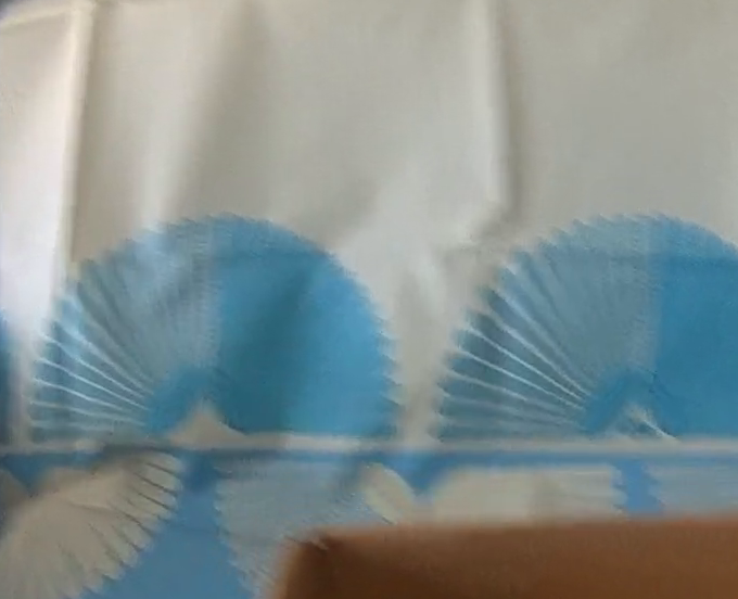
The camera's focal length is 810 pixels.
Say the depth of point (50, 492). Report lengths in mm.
It's about 537 mm away.
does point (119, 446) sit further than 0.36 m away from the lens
yes
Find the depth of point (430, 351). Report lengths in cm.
It's roughly 54.3 cm from the lens.
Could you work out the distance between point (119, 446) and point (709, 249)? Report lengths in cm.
approx 43.3 cm
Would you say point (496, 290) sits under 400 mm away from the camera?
no
